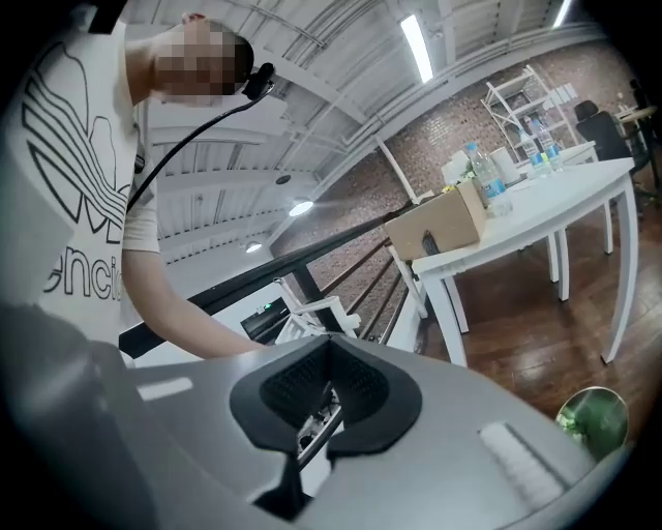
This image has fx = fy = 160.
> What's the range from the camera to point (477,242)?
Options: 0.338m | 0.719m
0.338m
